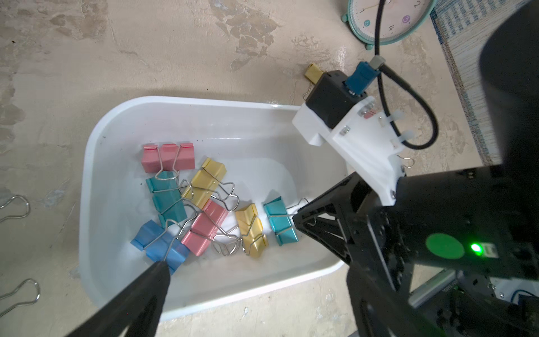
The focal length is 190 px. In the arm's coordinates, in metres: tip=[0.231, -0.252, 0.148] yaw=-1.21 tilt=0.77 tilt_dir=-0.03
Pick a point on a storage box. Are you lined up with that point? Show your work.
Storage box: pixel (88, 174)
Where the gripper would land if lowered straight down: (222, 237)
Gap right in the picture ≈ -0.104 m
Gap up in the picture ≈ 0.051 m
Picture right, in the arm's axes = (cos(yaw), sin(yaw)) = (cos(-1.21), sin(-1.21)) = (0.353, -0.936)
Picture up, in the arm's axes = (-sin(yaw), cos(yaw)) = (0.936, 0.353)
Move = gap right × picture right + gap up × picture up = -0.104 × (0.353, -0.936) + 0.051 × (0.936, 0.353) = (0.011, 0.115) m
Target = tip + move = (0.231, -0.252) + (0.011, 0.115) = (0.242, -0.137) m
Length of the move = √(0.011² + 0.115²) = 0.116 m
Lined up (within 0.02 m)? 0.116 ≥ 0.02, so no
